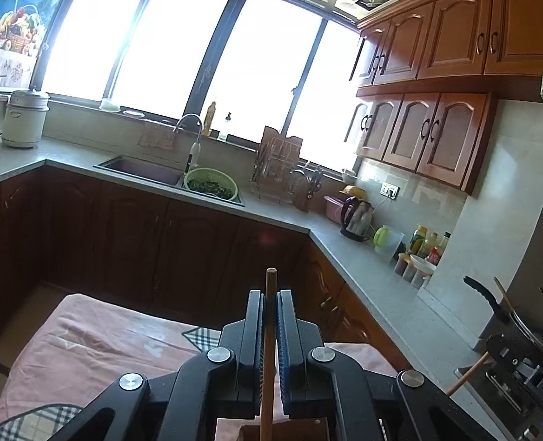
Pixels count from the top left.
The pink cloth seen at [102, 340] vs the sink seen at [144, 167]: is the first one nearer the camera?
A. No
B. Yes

B

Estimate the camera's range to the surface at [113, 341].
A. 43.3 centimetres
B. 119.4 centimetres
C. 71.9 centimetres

A

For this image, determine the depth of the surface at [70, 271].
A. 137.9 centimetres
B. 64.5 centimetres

A

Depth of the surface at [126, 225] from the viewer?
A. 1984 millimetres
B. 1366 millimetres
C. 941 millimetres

B

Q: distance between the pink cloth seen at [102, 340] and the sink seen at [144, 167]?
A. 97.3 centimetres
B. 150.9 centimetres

B

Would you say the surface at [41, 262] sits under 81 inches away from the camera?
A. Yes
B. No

A

